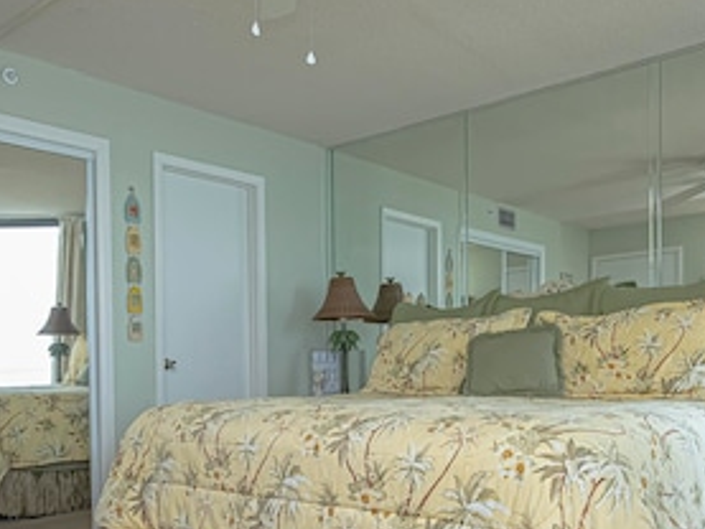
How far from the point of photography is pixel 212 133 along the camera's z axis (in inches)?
180

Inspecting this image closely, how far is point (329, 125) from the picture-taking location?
16.0 feet

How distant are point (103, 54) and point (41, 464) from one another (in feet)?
6.95

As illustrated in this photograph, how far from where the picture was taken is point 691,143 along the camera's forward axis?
150 inches

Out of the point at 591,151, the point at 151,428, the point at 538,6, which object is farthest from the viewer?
the point at 591,151

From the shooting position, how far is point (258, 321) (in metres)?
4.70

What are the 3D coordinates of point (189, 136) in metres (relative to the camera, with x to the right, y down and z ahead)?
(-1.00, -0.76, 4.44)

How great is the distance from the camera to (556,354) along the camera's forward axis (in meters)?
3.20

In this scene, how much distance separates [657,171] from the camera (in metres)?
3.87

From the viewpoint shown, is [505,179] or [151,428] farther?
[505,179]

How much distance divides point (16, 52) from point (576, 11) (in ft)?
8.73

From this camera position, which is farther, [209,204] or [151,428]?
[209,204]

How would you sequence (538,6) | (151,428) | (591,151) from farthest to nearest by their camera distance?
(591,151) > (538,6) > (151,428)

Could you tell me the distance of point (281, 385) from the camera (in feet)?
15.7

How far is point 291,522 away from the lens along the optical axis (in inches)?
83.7

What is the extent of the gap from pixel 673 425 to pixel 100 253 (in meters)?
2.91

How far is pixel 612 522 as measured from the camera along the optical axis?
161 centimetres

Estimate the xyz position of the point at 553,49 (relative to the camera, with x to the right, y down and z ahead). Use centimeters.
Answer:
(98, -103, 377)

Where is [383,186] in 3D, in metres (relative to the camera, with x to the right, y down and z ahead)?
(0.20, -0.51, 5.09)

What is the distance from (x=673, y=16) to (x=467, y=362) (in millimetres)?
1793

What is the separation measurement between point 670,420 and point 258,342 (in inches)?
116

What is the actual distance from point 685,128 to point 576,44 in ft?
2.33
